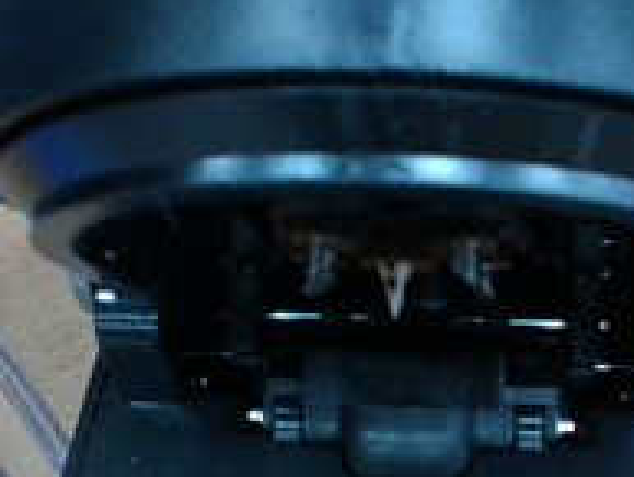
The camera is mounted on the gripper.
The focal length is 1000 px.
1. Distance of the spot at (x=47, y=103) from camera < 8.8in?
yes
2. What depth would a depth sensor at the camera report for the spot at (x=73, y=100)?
3.9in
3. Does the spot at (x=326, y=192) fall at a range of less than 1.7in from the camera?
no
